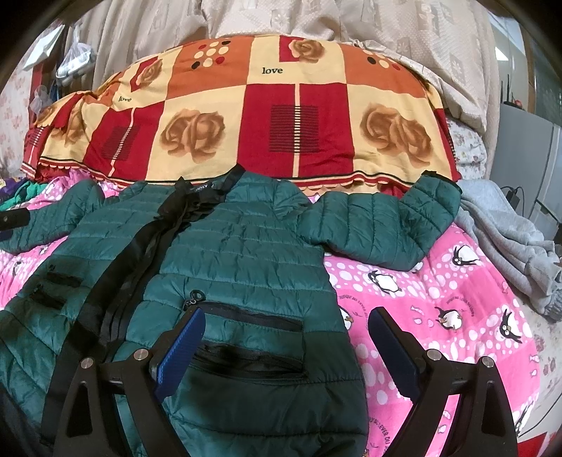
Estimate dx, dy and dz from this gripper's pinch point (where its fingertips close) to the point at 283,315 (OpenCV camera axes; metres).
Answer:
(-0.001, 0.025, 0.067)

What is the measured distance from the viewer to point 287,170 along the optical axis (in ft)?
1.56

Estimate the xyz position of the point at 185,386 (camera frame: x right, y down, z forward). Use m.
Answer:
(-0.071, 0.100, 0.124)

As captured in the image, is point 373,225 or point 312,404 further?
point 373,225

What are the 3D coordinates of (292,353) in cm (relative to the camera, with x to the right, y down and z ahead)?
(0.8, 8.5, 16.5)

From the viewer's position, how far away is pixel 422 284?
308 millimetres

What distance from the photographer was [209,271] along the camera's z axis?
22.5 centimetres

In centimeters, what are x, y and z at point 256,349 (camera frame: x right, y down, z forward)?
(-2.2, 8.1, 16.3)

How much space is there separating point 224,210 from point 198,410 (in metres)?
0.33

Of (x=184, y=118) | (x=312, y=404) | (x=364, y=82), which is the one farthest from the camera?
(x=184, y=118)

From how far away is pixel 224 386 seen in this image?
131 millimetres

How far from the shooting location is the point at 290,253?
281mm

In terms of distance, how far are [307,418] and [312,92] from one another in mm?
616

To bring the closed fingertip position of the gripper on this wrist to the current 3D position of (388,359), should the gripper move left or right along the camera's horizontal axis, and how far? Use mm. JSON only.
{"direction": "right", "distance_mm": 46}

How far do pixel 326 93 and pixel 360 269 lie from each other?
1.470 feet

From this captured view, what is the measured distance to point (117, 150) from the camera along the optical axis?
472mm

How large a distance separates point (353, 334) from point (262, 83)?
593 millimetres

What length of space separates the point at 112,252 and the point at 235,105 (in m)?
0.46

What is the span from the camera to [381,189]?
0.45m

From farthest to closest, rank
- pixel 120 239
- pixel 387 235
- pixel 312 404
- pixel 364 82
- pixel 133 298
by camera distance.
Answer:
pixel 364 82 > pixel 387 235 > pixel 120 239 > pixel 133 298 > pixel 312 404

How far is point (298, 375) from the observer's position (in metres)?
0.15

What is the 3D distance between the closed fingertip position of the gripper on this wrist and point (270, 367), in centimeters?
6.0

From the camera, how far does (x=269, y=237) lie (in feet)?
1.03

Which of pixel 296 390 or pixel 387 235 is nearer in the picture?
pixel 296 390

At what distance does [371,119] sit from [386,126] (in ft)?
0.13

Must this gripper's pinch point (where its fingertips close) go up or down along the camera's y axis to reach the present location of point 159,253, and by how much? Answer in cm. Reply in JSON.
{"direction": "up", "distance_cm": 3.1}

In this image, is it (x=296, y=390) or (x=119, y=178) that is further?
(x=119, y=178)
